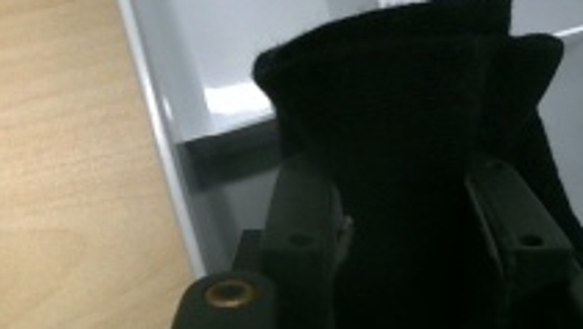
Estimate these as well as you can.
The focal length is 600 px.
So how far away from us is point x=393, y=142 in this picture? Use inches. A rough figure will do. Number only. 4
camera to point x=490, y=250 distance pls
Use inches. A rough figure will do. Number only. 3
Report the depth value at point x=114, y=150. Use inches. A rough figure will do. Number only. 8
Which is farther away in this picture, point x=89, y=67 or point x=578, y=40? point x=89, y=67
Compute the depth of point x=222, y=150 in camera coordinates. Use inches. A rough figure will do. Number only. 7
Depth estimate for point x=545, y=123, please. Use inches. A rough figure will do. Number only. 8
